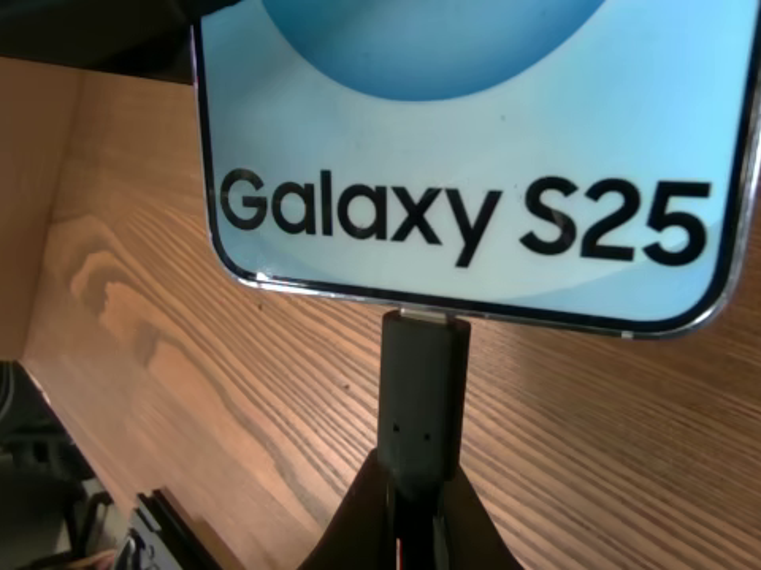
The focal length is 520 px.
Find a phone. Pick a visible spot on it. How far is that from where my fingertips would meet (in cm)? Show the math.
Where the fingertips would meet: at (412, 472), depth ≈ 9.5 cm
Phone: at (482, 143), depth ≈ 5.9 cm
Forward = object depth - fingertip depth = 5.9 - 9.5 = -3.6 cm
Right of the fingertips ≈ 0.8 cm
Down from the fingertips ≈ -5.1 cm
Total distance = √(forward² + right² + down²) = √((-3.6)² + 0.8² + (-5.1)²) = 6.3 cm
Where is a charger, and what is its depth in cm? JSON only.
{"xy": [422, 414], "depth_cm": 7.5}
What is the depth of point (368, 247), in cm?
6.8
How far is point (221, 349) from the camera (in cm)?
40.3
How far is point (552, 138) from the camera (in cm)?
5.6
